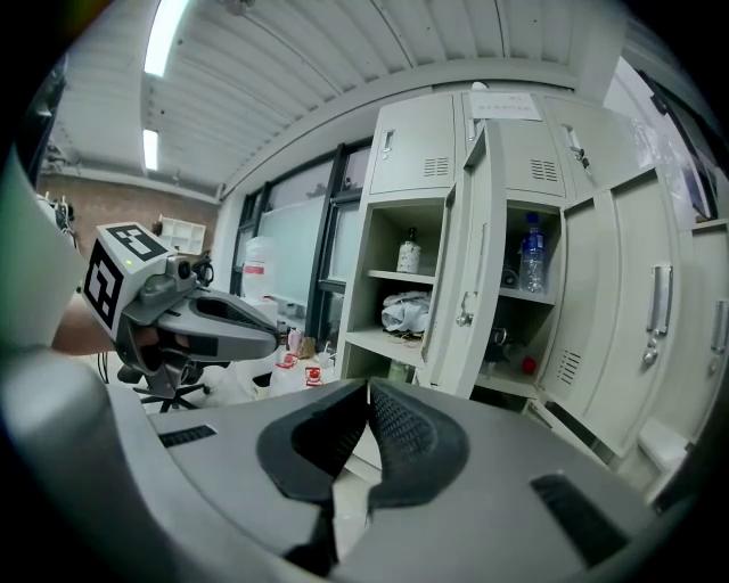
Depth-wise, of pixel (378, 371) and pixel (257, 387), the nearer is pixel (378, 371).
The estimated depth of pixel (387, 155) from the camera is 49.1 centimetres.
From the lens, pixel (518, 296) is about 35.1 centimetres away.
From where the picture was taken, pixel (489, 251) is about 16.2 centimetres away.
